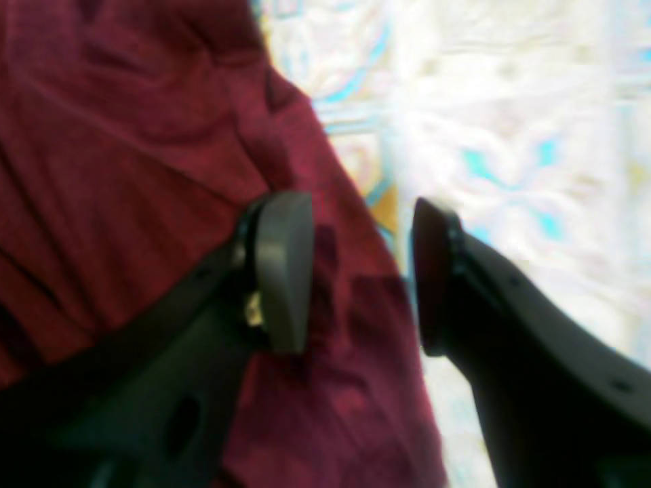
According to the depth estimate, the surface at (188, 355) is 7 centimetres from the camera.
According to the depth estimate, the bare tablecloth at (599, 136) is 16 centimetres from the camera.
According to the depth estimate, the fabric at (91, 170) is 17 centimetres from the camera.
